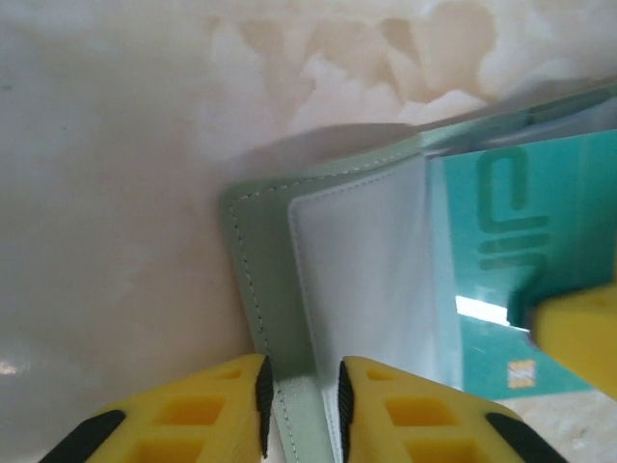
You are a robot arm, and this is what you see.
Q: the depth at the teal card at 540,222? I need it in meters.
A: I'd say 0.112 m.
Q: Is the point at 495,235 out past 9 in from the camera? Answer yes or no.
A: No.
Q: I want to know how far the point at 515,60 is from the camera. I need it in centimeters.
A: Estimated at 11.4 cm.
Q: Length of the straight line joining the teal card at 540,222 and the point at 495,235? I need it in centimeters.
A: Best guess: 1.4 cm.
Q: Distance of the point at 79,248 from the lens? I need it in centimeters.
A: About 7.8 cm from the camera.
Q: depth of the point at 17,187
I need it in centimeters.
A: The point at 17,187 sits about 7.1 cm away.
